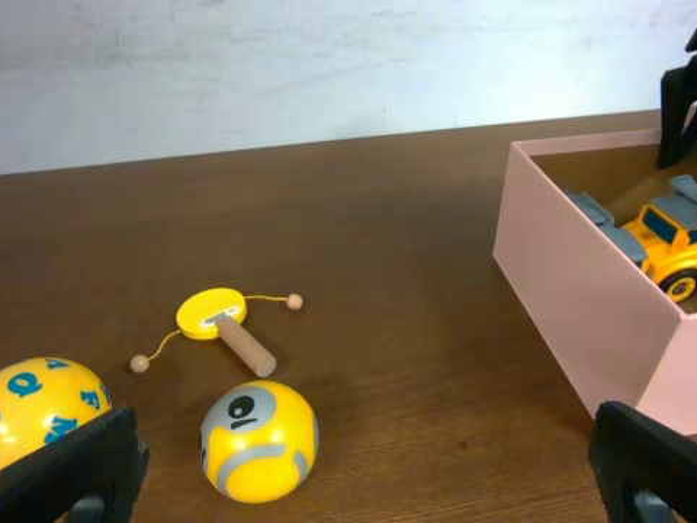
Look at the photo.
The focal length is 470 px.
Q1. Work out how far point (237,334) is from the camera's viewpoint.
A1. 321 mm

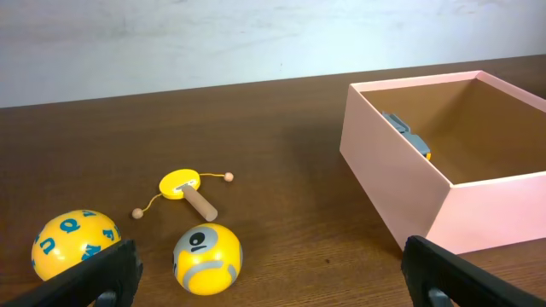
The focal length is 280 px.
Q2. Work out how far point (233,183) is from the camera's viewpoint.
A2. 354 mm

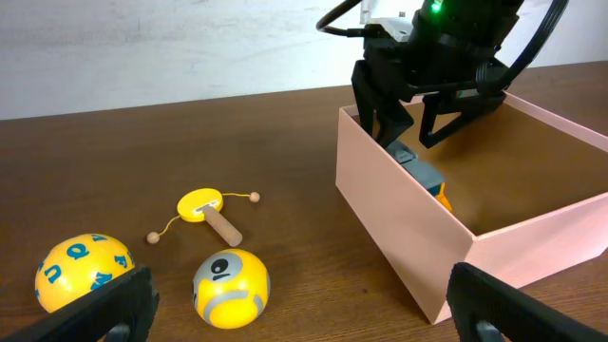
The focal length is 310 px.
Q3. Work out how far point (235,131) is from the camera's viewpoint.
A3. 488 mm

